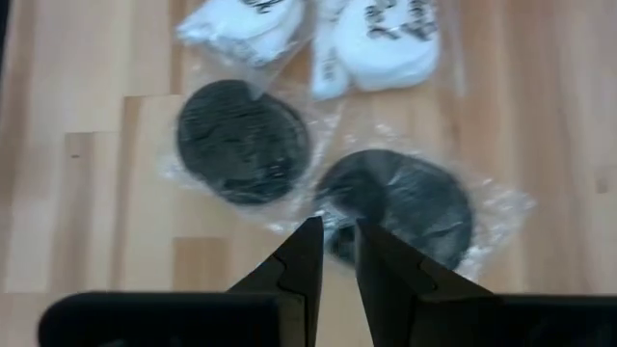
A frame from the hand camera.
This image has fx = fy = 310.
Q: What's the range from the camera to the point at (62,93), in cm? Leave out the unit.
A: 23.1
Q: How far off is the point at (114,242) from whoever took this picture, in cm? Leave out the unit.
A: 21.3
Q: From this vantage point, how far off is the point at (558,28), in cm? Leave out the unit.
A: 20.5
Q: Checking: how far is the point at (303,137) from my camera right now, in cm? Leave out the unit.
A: 20.5
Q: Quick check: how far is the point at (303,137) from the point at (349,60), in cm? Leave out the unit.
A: 5.5
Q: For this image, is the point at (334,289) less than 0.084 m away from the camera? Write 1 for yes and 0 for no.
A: 0
